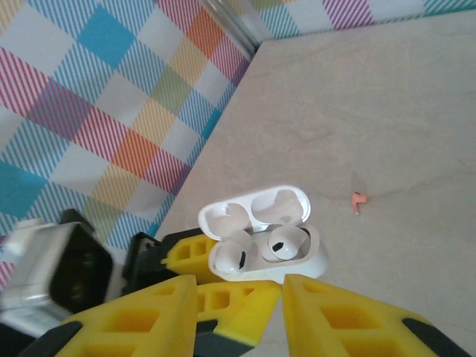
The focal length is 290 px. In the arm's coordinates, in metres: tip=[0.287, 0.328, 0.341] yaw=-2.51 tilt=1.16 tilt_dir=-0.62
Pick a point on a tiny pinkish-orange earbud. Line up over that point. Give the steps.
Tiny pinkish-orange earbud: at (358, 197)
Going straight down, the gripper lands at: (419, 351)
Error right in the image ≈ -0.015 m
Error up in the image ≈ 0.191 m
Image right, in the arm's axes = (cos(yaw), sin(yaw)) = (cos(-2.51), sin(-2.51)) = (-0.807, -0.590)
Image up, in the arm's axes = (-sin(yaw), cos(yaw)) = (0.590, -0.807)
Move = error right × image right + error up × image up = -0.015 × (-0.807, -0.590) + 0.191 × (0.590, -0.807) = (0.125, -0.145) m
New position = tip + move = (0.287, 0.328) + (0.125, -0.145) = (0.412, 0.183) m
Length of the move = √(0.125² + (-0.145)²) = 0.191 m
Lined up to begin with (within 0.02 m)? 0.191 ≥ 0.02, so no
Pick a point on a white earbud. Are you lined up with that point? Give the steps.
White earbud: at (286, 239)
Going straight down, the gripper lands at: (419, 351)
Error right in the image ≈ 0.002 m
Error up in the image ≈ 0.028 m
Image right, in the arm's axes = (cos(yaw), sin(yaw)) = (cos(-2.51), sin(-2.51)) = (-0.807, -0.590)
Image up, in the arm's axes = (-sin(yaw), cos(yaw)) = (0.590, -0.807)
Move = error right × image right + error up × image up = 0.002 × (-0.807, -0.590) + 0.028 × (0.590, -0.807) = (0.015, -0.024) m
New position = tip + move = (0.287, 0.328) + (0.015, -0.024) = (0.302, 0.304) m
Length of the move = √(0.015² + (-0.024)²) = 0.028 m
Lined up (within 0.02 m)? 0.028 ≥ 0.02, so no
